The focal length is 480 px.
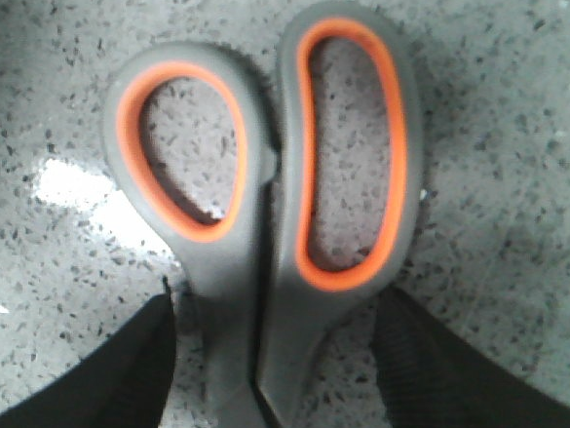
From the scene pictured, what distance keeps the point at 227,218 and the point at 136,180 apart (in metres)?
0.024

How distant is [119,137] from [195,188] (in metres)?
0.022

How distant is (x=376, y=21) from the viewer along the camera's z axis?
111mm

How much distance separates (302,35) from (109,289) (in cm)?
8.3

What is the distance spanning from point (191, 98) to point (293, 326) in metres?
0.062

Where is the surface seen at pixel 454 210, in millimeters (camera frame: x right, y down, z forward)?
(43, -1, 123)

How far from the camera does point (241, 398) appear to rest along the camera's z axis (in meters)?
0.123

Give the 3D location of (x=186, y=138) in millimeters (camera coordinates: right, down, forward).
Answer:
(-25, -19, 121)

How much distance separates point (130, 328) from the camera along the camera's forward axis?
9.5 centimetres

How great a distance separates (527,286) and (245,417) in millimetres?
80

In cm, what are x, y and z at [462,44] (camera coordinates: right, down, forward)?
(4.4, -4.2, 11.7)

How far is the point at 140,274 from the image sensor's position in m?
0.128

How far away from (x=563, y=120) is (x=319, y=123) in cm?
6.0

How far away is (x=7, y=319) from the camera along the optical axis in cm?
13.2

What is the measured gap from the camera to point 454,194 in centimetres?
12.2

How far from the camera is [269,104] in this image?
0.387 ft

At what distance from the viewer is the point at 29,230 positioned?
12.8cm

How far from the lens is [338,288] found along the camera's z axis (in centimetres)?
11.6
